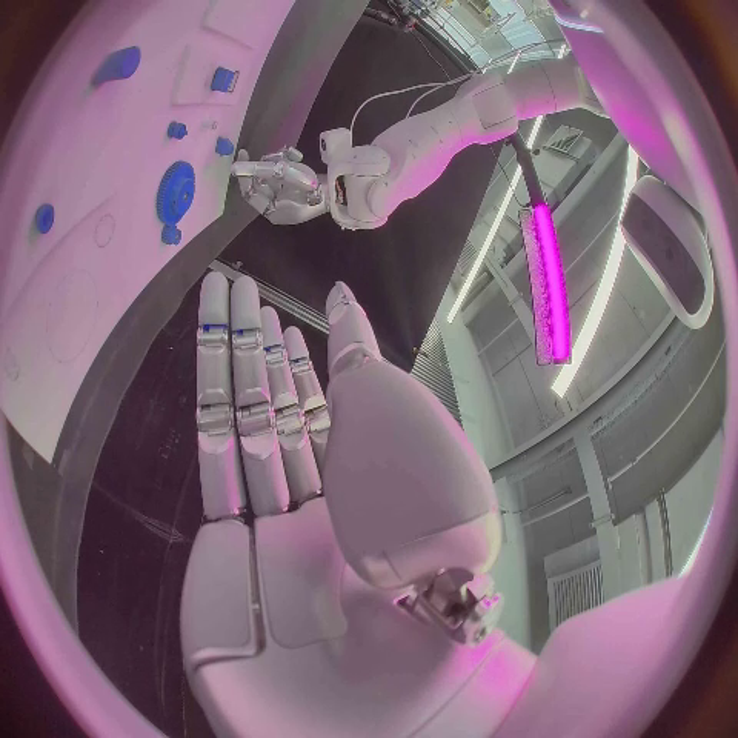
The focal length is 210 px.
| pixel column 408, row 231 camera depth | 1.15 m. |
| pixel column 489, row 397 camera depth | 2.43 m. |
| pixel column 478, row 259 camera depth | 2.23 m. |
| pixel column 511, row 297 camera depth | 2.10 m. |
